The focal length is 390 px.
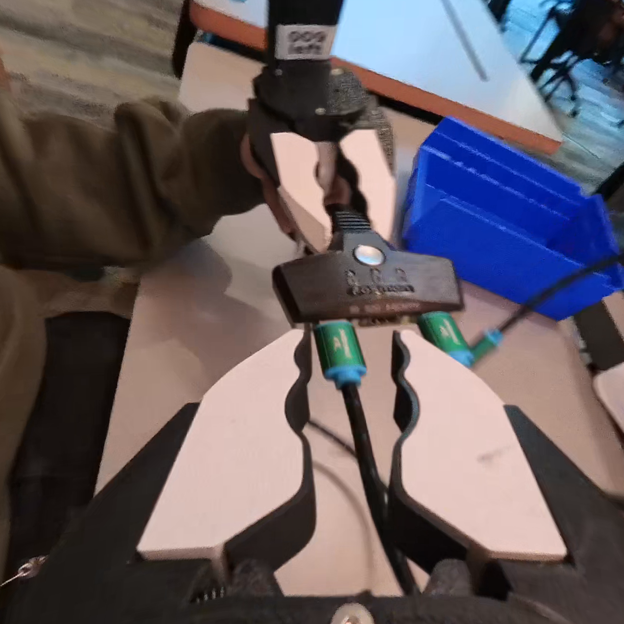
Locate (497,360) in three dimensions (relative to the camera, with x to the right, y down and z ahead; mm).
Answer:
(241, 66, 470)

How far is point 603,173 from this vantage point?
9.505 feet

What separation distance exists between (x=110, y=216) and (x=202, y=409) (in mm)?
316

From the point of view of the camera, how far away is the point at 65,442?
0.317 metres

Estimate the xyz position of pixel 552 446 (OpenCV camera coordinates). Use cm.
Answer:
(5.1, 2.9, 7.4)

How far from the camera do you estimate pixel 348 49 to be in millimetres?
748

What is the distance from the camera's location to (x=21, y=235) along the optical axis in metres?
0.351

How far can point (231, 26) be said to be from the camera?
690mm

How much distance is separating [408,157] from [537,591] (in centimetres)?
71.9

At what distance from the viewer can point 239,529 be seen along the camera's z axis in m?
0.063

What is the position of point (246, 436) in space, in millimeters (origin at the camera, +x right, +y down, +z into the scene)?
(-14, 28, 83)

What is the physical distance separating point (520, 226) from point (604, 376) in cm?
29.1

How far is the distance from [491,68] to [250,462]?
3.753ft

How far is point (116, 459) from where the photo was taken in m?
0.298

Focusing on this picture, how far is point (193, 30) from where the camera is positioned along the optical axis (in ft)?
3.725

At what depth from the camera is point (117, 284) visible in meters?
1.185
